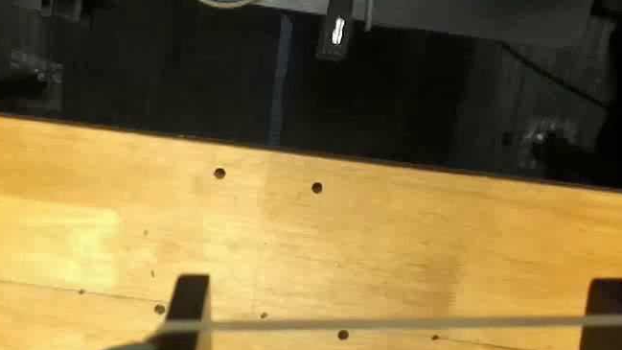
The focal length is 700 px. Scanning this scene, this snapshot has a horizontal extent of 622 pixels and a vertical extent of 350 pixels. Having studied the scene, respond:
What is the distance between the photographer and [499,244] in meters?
0.576

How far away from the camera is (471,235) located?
1.886ft

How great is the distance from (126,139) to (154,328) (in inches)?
6.53

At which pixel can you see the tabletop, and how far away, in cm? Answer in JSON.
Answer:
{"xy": [15, 220], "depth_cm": 57.7}

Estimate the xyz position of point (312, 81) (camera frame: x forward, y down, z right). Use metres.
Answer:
(1.400, -0.185, 0.002)

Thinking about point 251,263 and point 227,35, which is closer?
point 251,263

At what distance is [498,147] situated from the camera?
1425mm

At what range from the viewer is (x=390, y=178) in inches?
22.25

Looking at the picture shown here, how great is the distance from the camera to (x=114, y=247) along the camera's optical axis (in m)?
0.582

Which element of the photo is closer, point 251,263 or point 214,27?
point 251,263

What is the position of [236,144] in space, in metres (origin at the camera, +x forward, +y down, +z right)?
(0.564, -0.024, -0.061)

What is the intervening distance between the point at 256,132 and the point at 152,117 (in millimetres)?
214

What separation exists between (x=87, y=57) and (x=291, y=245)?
3.196 feet

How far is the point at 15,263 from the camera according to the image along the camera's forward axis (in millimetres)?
585

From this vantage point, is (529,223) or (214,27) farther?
(214,27)

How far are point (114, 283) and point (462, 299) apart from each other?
293 millimetres

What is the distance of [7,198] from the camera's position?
0.573 m

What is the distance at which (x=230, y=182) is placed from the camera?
56.8 centimetres
